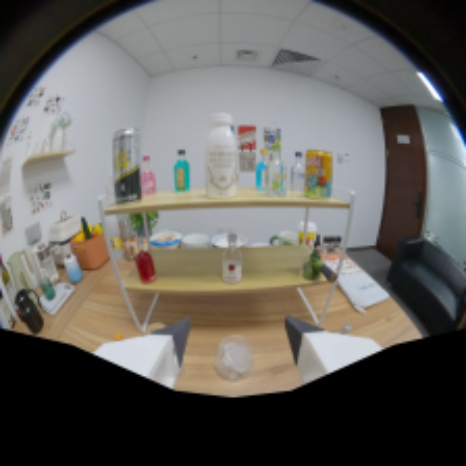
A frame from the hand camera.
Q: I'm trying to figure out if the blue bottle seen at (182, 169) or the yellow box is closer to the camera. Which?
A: yellow box
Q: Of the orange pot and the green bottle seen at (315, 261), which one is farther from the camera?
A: orange pot
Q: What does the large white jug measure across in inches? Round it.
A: 2
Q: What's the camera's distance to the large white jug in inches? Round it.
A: 11
